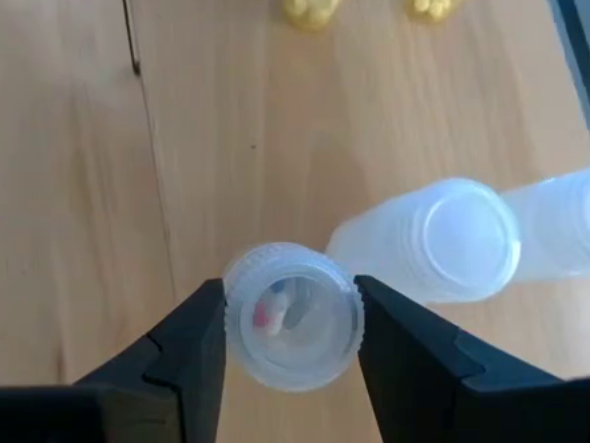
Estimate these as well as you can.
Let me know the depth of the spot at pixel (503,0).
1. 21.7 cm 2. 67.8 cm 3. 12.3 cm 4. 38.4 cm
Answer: 1
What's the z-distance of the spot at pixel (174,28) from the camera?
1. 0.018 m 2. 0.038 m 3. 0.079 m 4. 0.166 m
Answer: 4
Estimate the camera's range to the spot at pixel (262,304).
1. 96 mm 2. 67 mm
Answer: 1
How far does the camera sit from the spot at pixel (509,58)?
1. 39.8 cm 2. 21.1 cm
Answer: 2
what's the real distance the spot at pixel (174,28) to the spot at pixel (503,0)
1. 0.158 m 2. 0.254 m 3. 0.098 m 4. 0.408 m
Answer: 1
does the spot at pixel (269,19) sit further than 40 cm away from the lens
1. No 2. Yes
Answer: 1
